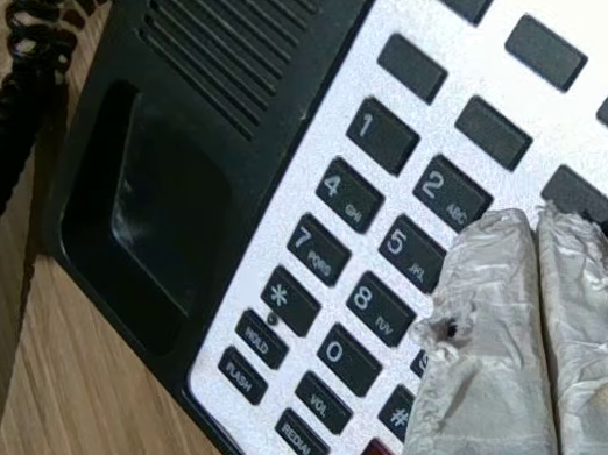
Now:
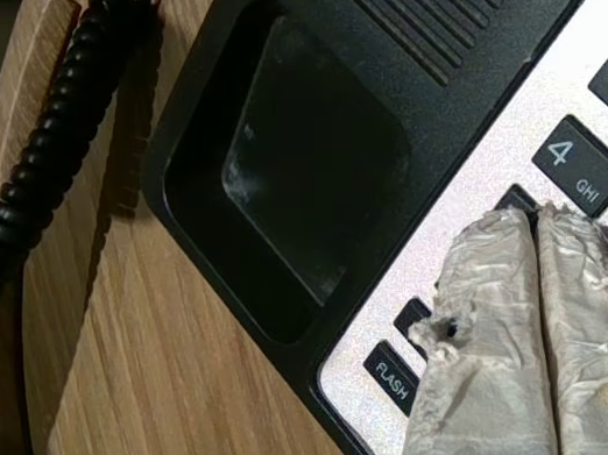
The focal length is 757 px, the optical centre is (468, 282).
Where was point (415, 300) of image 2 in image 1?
[249, 311]
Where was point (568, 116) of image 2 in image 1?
[336, 158]
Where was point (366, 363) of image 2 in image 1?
[219, 365]
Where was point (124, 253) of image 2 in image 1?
[46, 296]
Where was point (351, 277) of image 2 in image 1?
[203, 297]
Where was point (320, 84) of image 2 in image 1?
[172, 144]
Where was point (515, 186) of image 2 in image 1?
[307, 214]
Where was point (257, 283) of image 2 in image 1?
[138, 309]
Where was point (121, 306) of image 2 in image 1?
[45, 343]
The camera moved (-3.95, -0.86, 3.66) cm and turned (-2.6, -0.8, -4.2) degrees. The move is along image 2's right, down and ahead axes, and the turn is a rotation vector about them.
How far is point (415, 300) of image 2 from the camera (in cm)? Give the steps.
Same point in image 1: (249, 311)
Lens distortion: small
Corrected for the turn = (249, 311) rotated by (2.6, 0.8, 4.2) degrees = (260, 261)
Parallax in x = 260 − 415 = -155 px
Pixels from centre = 260 − 468 = -208 px
Depth = (focal length × move right − pixels from centre × move ahead) ÷ parallax = (757 × (-3.95) − (-208) × 3.66) ÷ (-155) = (-2990.15 − (-761.28)) ÷ (-155) = -2228.87 ÷ (-155) = 14.4 cm
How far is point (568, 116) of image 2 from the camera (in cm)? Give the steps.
Same point in image 1: (336, 158)
Lens distortion: small
Corrected for the turn = (336, 158) rotated by (2.6, 0.8, 4.2) degrees = (356, 114)
Parallax in x = 356 − 568 = -212 px
Pixels from centre = 356 − 468 = -112 px
Depth = (focal length × move right − pixels from centre × move ahead) ÷ parallax = (757 × (-3.95) − (-112) × 3.66) ÷ (-212) = (-2990.15 − (-409.92)) ÷ (-212) = -2580.23 ÷ (-212) = 12.2 cm
